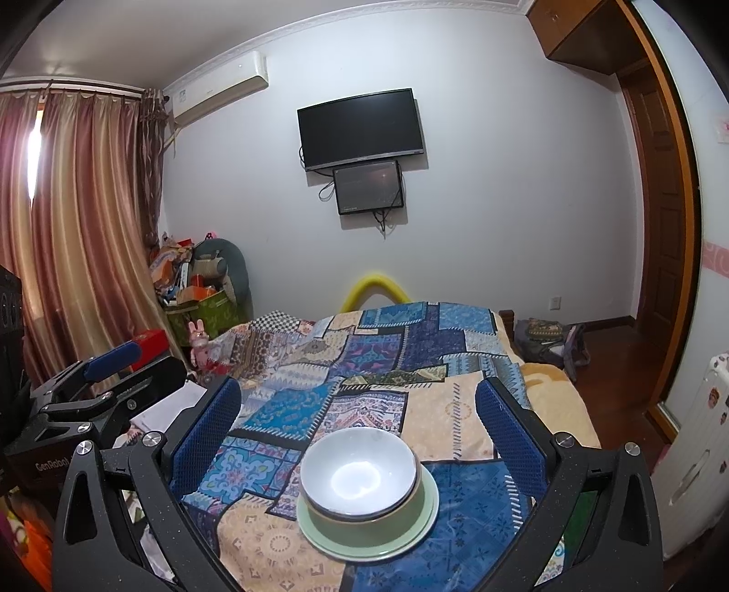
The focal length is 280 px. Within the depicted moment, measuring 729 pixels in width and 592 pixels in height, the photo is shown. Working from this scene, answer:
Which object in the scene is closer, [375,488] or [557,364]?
[375,488]

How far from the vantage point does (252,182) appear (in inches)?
68.54

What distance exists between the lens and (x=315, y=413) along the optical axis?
56.6 centimetres

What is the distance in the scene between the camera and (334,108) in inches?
56.20

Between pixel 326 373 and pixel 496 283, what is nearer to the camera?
pixel 326 373

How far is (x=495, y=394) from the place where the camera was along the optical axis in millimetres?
101

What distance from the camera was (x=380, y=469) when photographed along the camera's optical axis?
343 mm

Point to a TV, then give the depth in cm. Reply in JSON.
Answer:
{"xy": [362, 130], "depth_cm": 144.9}

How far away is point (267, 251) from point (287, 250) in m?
0.15

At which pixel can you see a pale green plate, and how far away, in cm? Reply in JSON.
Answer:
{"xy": [424, 515], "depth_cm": 27.6}

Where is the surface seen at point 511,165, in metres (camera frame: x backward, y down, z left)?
(-1.401, -0.853, -0.961)

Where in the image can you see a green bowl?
(365,524)

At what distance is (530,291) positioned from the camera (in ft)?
5.37

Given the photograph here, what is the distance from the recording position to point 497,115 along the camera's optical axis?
1.31m

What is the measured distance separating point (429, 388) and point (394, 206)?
49.56 inches

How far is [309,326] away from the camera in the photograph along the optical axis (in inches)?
49.79

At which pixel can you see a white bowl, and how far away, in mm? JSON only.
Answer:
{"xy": [359, 474], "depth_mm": 342}

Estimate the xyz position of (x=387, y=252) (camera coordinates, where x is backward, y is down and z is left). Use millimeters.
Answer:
(-1738, -314, -190)

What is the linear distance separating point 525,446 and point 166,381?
0.17 m

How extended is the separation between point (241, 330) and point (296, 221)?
882 millimetres

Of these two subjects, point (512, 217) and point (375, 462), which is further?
point (512, 217)
